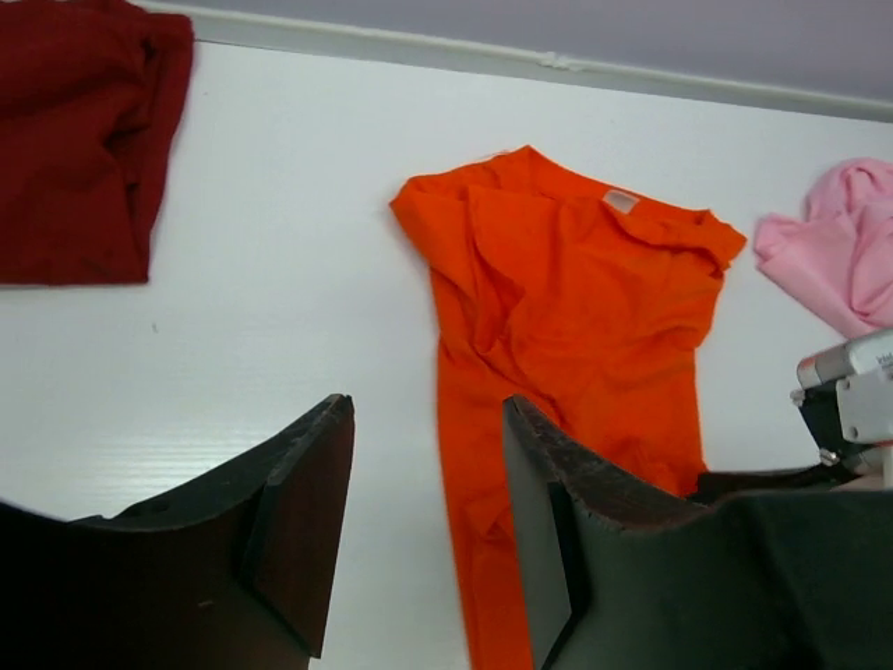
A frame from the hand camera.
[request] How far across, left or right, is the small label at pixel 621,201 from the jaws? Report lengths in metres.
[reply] Right 0.148 metres.
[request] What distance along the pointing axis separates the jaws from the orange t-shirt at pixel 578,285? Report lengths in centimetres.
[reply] 22.0 centimetres.
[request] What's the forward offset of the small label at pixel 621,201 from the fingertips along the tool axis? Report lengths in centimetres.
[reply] 29.1 centimetres.
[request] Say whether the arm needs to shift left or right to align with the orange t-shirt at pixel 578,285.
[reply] Right.
